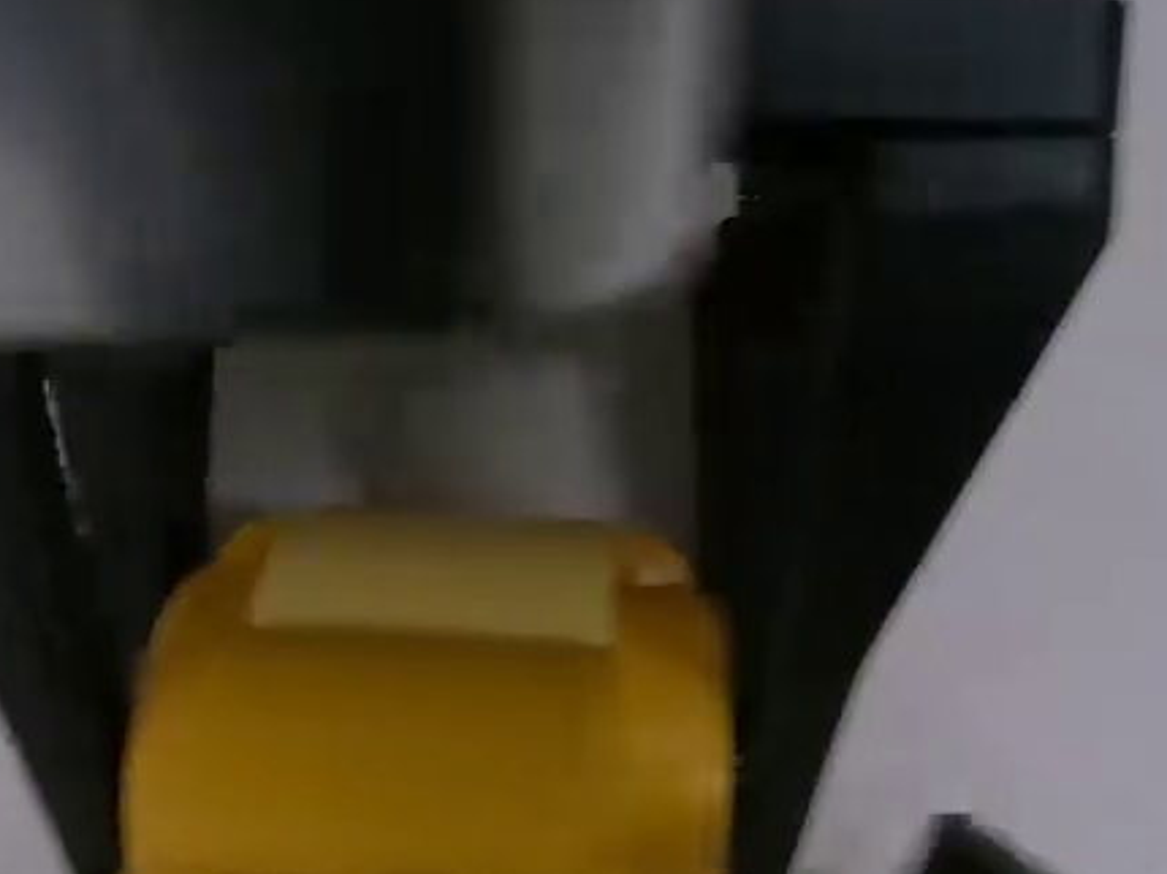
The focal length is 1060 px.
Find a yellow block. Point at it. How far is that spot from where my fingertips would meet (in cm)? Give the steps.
Where the fingertips would meet: at (566, 872), depth ≈ 9.5 cm
Yellow block: at (424, 804), depth ≈ 7.5 cm
Forward = object depth − fingertip depth = 7.5 − 9.5 = -2.0 cm
Right of the fingertips ≈ -1.0 cm
Down from the fingertips ≈ -1.2 cm
Straight-line distance = √(forward² + right² + down²) = √((-2.0)² + (-1.0)² + (-1.2)²) = 2.5 cm
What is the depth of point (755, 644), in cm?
9.8
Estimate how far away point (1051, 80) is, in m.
0.071
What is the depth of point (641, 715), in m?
0.085
